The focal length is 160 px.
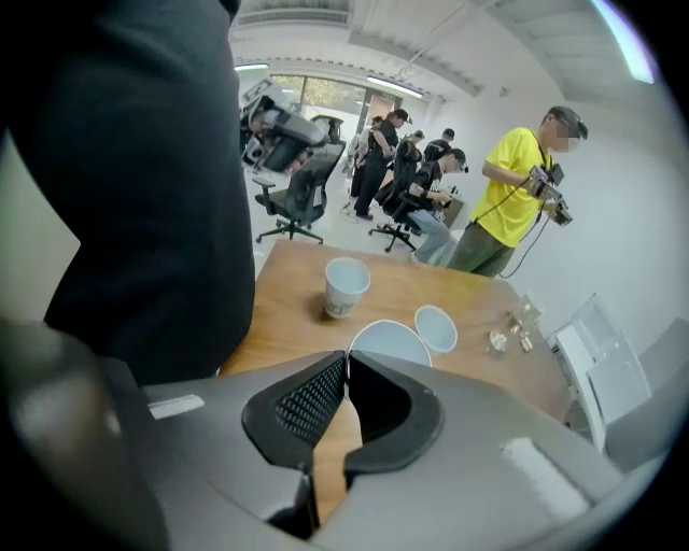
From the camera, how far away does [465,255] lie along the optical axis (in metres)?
0.964

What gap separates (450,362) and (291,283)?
14.14 inches

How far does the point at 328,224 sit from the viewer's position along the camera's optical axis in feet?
6.837

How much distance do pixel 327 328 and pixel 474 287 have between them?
0.516 m

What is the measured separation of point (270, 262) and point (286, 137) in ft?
0.830

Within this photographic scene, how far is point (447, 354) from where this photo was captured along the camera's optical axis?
27.5 centimetres

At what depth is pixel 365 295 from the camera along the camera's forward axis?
0.347 m

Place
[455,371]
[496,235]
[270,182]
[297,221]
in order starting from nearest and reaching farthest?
[455,371], [496,235], [270,182], [297,221]

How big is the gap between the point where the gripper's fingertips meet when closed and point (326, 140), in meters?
0.256

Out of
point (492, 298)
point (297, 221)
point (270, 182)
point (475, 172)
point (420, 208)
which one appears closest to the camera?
point (492, 298)

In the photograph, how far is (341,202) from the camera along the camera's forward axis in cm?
274.1

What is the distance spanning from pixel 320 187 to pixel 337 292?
1.221m

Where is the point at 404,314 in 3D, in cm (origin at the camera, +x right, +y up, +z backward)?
(12.4, -9.6, -33.0)

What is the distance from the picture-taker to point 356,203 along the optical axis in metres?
2.456

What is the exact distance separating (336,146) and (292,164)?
1.033 m

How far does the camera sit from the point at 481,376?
0.245 metres

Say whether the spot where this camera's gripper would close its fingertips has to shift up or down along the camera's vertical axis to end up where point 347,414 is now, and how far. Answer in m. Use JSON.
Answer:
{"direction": "down", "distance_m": 0.142}

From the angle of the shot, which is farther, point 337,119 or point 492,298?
point 337,119

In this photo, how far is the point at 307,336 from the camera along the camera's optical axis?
253 mm

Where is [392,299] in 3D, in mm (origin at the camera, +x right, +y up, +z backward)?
(104, -67, -355)

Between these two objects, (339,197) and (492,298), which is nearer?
(492,298)

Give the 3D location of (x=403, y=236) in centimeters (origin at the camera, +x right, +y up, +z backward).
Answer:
(74.7, 44.3, -204.9)

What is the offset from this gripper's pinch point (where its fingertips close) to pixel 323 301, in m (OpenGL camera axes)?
(-0.037, -0.009, -0.204)

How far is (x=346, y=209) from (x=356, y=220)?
36.2 centimetres

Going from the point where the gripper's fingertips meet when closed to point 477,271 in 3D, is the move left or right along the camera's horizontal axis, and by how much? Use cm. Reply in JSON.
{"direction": "right", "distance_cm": 95.1}

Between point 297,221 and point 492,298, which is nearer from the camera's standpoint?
point 492,298

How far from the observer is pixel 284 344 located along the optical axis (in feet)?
0.765
